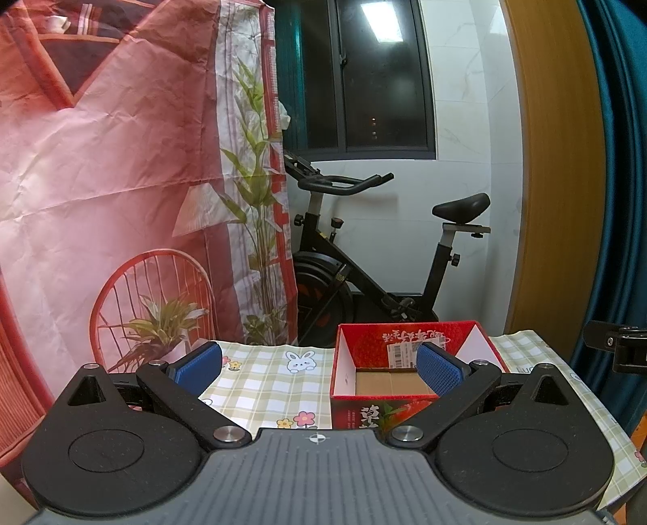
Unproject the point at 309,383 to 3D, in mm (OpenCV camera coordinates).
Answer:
(-22, 245, 645)

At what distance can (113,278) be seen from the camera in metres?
0.52

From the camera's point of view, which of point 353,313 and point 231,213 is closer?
point 231,213

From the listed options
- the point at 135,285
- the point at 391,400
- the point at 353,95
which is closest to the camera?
the point at 391,400

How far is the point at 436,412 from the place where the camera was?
6.8 cm

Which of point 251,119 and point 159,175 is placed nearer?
point 159,175

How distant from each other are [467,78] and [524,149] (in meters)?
0.70

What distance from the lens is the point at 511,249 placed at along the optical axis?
3.316 feet

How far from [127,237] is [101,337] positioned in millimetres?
215

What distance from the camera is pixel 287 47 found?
1.54 m

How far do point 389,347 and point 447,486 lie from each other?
0.62 meters

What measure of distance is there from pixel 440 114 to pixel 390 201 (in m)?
0.53

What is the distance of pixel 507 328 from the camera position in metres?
0.90

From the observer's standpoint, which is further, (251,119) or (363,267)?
(363,267)

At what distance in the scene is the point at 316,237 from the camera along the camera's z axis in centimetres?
135.0

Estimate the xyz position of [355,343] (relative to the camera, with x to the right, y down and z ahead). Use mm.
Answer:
(78, 150, 644)

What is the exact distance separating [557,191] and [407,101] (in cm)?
100.3

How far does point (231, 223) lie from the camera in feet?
2.95

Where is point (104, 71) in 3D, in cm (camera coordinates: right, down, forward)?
(-43.8, -41.4, 39.2)

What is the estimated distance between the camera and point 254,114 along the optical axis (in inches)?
36.94

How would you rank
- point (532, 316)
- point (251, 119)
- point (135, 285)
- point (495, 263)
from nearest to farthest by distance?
point (135, 285), point (532, 316), point (251, 119), point (495, 263)

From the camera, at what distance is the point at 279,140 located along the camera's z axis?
109.8 cm

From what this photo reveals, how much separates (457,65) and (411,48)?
305 millimetres
